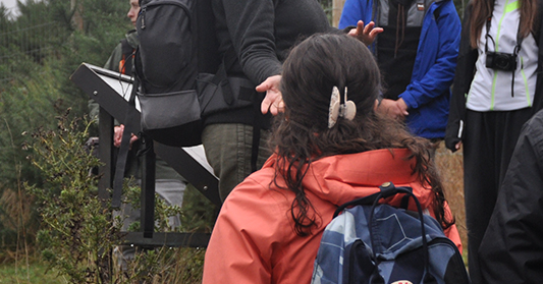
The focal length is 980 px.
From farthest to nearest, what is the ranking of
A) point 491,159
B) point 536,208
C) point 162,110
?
point 491,159 → point 162,110 → point 536,208

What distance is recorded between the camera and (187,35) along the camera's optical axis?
3761mm

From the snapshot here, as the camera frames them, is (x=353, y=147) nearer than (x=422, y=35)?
Yes

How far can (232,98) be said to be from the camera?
3686 mm

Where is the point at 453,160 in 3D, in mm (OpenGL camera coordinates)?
(1504, -153, -8044)

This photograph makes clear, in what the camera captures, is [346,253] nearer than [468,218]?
Yes

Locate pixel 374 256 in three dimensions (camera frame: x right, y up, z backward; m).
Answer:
(0.25, -0.27, -2.37)

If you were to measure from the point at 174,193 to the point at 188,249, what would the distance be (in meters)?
1.13

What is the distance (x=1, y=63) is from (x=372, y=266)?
11.8 m

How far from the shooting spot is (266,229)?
2.46 meters

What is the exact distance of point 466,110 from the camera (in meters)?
5.41

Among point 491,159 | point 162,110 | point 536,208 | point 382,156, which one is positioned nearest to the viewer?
point 536,208

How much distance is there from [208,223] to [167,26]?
231cm

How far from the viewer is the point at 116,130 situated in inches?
244

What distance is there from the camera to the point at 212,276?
2482mm

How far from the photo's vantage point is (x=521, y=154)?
86.9 inches

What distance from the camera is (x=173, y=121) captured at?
371 centimetres

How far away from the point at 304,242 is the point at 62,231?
1.89 metres

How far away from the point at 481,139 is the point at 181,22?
85.3 inches

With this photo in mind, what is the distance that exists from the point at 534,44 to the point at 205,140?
7.32 feet

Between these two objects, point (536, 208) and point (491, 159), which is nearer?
point (536, 208)

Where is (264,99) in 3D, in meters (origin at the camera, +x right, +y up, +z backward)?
(-0.02, 0.15, -3.41)

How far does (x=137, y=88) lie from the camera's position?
4201mm
